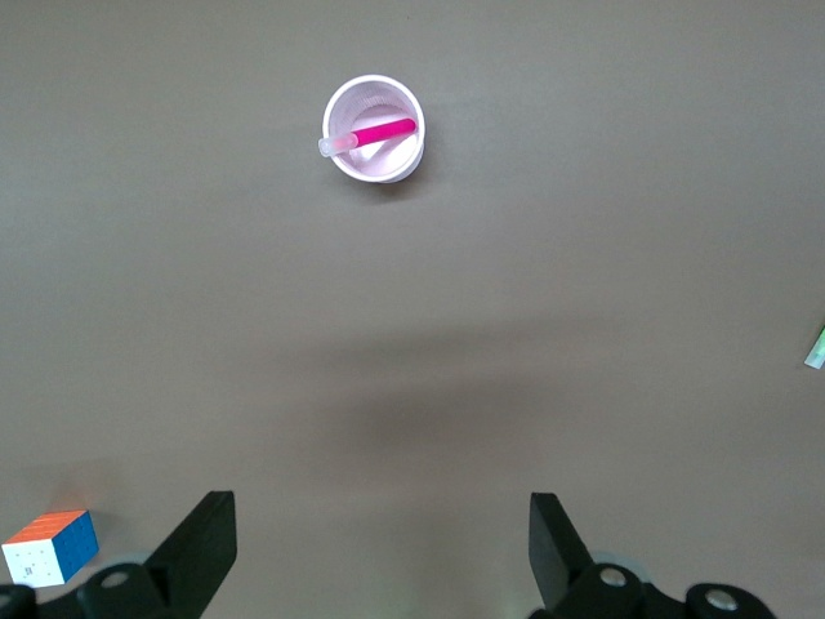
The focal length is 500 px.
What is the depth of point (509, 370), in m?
0.57
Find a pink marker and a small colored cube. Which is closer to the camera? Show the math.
Pink marker: at (330, 147), depth ≈ 42.2 cm
Small colored cube: at (49, 551), depth ≈ 57.1 cm
Depths: 42.2 < 57.1
Closer to the camera: pink marker
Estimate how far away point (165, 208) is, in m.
0.55
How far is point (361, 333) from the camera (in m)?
0.57
